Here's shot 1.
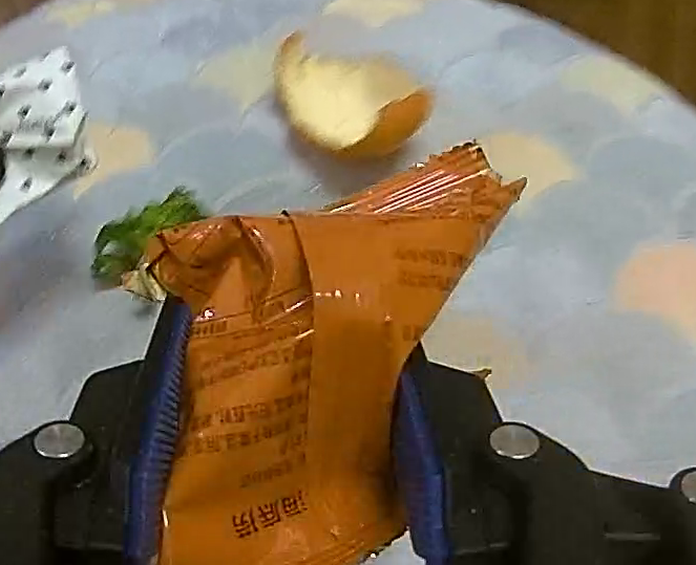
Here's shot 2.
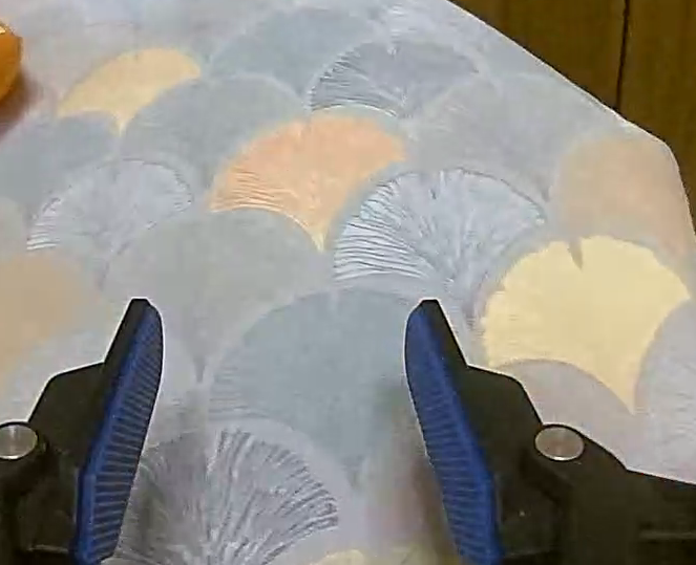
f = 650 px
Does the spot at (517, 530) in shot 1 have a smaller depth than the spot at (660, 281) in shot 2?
yes
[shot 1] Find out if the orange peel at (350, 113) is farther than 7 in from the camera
yes
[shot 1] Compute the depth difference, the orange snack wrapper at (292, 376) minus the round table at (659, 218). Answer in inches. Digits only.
-6.1
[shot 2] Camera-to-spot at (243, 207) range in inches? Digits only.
7.4
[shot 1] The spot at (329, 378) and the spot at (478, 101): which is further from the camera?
spot at (478, 101)
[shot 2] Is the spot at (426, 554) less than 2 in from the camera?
no
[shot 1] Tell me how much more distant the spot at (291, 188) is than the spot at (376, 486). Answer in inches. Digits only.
6.7
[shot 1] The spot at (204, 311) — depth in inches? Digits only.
4.4
